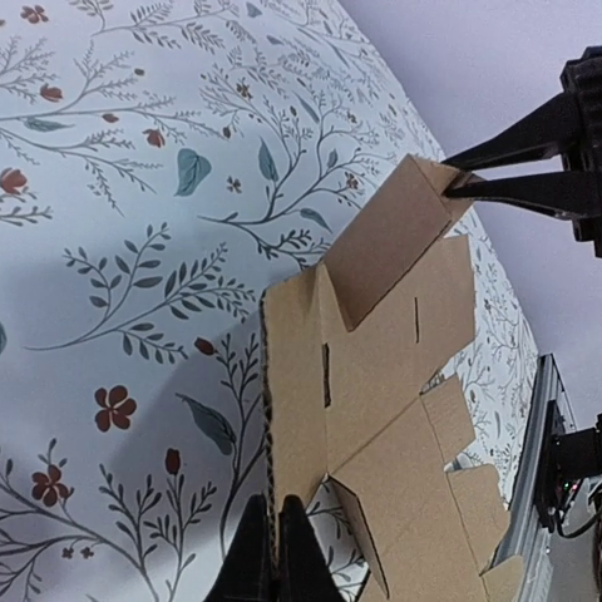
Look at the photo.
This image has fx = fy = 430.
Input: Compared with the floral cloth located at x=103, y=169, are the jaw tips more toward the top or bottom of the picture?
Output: bottom
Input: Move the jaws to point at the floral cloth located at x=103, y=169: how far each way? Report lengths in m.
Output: 0.074 m to the left, 0.064 m up
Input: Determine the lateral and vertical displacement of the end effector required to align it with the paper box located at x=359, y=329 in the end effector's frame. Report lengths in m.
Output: 0.044 m to the right, 0.023 m down
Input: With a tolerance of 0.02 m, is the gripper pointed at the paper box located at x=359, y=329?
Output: no
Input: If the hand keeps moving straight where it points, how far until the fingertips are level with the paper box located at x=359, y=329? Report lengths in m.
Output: 0.132 m
